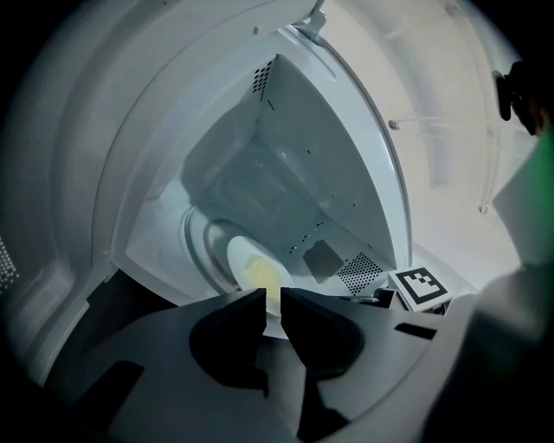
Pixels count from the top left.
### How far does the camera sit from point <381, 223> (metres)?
~0.122 metres

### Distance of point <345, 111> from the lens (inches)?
~2.5 inches

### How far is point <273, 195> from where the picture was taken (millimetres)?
~329 millimetres

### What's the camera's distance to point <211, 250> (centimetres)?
~16.5 centimetres

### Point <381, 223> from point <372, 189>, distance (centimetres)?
~5.3 centimetres

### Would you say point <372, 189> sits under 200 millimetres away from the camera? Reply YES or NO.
YES

